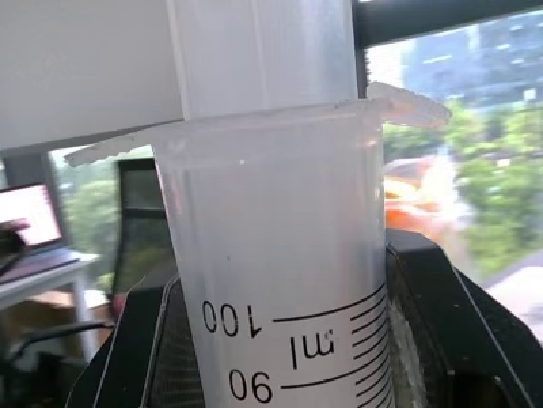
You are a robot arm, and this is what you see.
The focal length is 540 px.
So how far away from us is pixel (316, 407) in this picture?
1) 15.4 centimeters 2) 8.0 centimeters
2
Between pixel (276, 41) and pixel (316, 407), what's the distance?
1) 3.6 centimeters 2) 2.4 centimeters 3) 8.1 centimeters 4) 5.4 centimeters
4
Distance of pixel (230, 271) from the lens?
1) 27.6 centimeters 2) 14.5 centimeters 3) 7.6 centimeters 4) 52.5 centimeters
3
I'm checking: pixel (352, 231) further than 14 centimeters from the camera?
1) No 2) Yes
1
